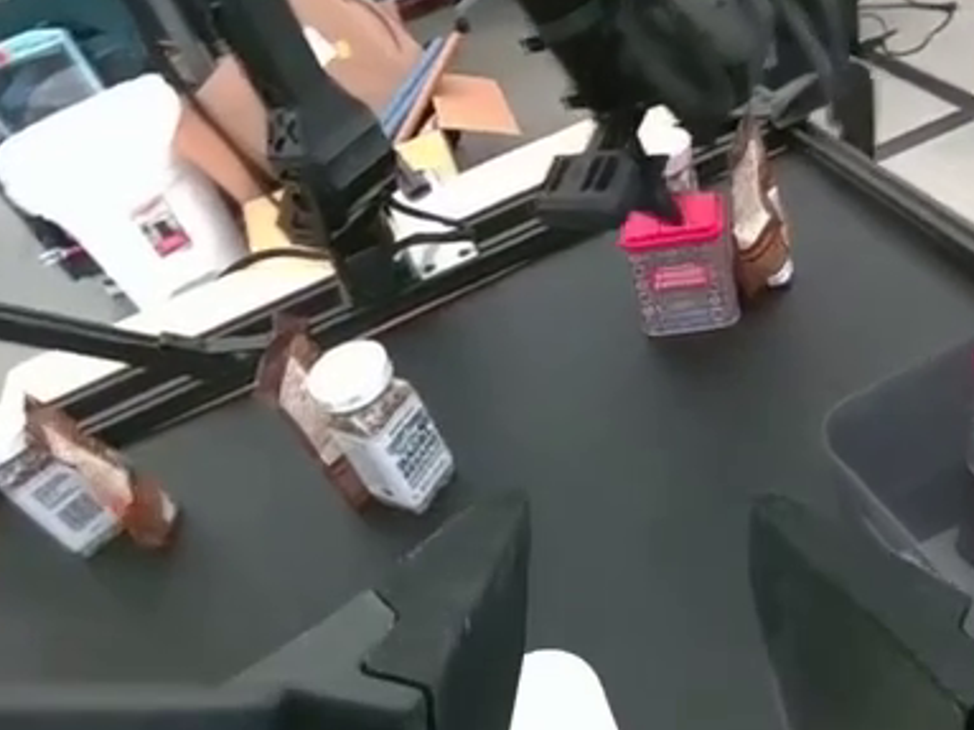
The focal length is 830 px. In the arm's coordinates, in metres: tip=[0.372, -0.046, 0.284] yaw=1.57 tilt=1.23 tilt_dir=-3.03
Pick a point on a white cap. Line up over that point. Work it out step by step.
White cap: at (352, 372)
Going straight down, the gripper lands: below the picture
Gap right in the picture ≈ -0.192 m
Gap up in the picture ≈ 0.276 m
Picture right, in the arm's axes = (cos(yaw), sin(yaw)) = (cos(1.57), sin(1.57)) = (0.001, 1.000)
Picture up, in the arm's axes = (-sin(yaw), cos(yaw)) = (-1.000, 0.001)
Move = gap right * picture right + gap up * picture up = -0.192 * (0.001, 1.000) + 0.276 * (-1.000, 0.001) = (-0.276, -0.192) m
Goal = tip + move = (0.372, -0.046) + (-0.276, -0.192) = (0.096, -0.238) m
Distance to move = sqrt((-0.276)^2 + (-0.192)^2) = 0.336 m
Lined up already (within 0.02 m)? 0.336 >= 0.02, so no
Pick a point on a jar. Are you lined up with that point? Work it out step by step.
Jar: at (387, 433)
Going straight down, the gripper lands: below the picture
Gap right in the picture ≈ -0.185 m
Gap up in the picture ≈ 0.260 m
Picture right, in the arm's axes = (cos(yaw), sin(yaw)) = (cos(1.57), sin(1.57)) = (0.001, 1.000)
Picture up, in the arm's axes = (-sin(yaw), cos(yaw)) = (-1.000, 0.001)
Move = gap right * picture right + gap up * picture up = -0.185 * (0.001, 1.000) + 0.260 * (-1.000, 0.001) = (-0.260, -0.185) m
Goal = tip + move = (0.372, -0.046) + (-0.260, -0.185) = (0.112, -0.231) m
Distance to move = sqrt((-0.260)^2 + (-0.185)^2) = 0.319 m
Lined up (within 0.02 m)? 0.319 >= 0.02, so no
